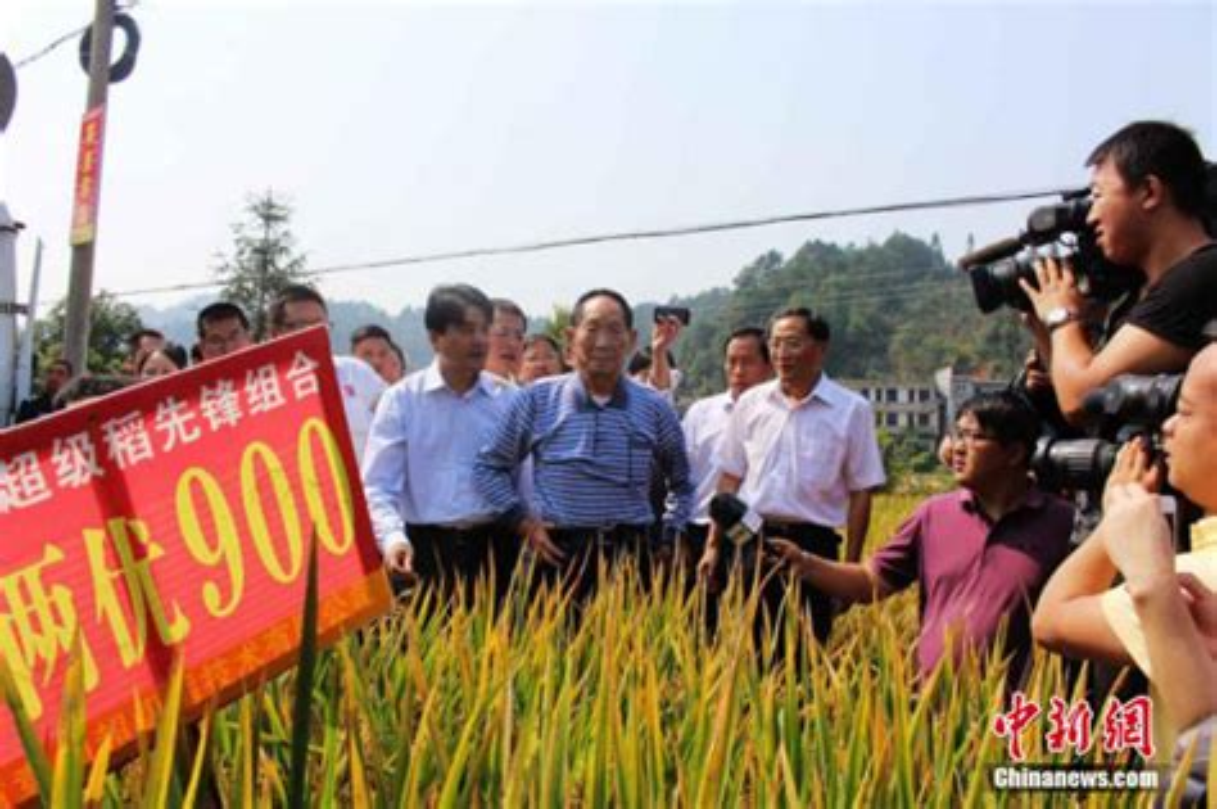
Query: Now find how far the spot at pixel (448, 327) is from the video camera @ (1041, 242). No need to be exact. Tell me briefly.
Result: Just about 7 ft.
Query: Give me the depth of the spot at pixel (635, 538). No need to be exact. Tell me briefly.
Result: Roughly 19 ft.
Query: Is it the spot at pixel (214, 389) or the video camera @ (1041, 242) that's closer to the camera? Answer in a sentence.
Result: The spot at pixel (214, 389) is the nearer one.
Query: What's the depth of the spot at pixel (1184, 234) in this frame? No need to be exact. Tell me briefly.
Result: 14 ft or so.
